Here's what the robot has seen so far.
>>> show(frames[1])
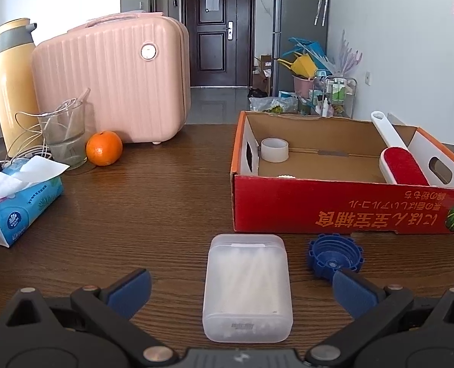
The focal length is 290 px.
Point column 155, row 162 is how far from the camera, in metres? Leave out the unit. 0.465
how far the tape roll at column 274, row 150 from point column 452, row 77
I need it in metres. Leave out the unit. 0.955
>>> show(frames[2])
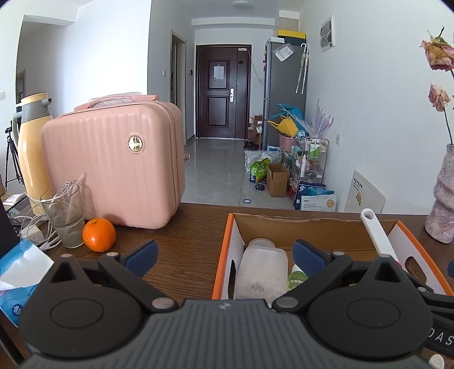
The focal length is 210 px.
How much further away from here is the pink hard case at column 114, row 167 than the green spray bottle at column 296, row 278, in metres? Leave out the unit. 0.071
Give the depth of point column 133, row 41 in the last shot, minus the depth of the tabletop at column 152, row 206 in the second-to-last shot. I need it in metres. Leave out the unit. 1.623
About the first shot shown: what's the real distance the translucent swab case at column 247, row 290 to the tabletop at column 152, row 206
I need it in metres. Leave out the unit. 0.202
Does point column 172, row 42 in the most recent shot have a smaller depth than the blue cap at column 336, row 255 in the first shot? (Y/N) N
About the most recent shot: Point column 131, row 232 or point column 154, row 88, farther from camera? point column 154, row 88
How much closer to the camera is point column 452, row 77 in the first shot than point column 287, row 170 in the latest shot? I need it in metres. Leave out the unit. 1.354
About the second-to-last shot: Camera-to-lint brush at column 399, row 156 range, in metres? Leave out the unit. 0.355
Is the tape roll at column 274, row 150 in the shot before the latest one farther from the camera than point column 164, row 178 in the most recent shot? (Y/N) Y
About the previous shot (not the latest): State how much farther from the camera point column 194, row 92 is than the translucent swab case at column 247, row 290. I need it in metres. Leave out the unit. 4.232
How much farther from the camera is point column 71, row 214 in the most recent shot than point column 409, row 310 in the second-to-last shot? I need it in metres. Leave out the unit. 0.238
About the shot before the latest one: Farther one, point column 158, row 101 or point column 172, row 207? point column 158, row 101
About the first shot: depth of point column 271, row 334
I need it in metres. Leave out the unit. 0.186
